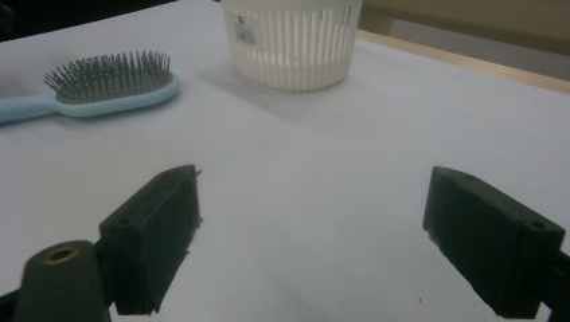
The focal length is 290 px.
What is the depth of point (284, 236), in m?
0.189
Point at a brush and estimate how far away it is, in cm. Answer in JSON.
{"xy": [110, 83], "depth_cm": 28.2}
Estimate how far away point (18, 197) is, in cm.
21.1
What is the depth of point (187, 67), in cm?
36.1
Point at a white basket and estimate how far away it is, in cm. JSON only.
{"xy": [292, 40], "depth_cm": 28.0}
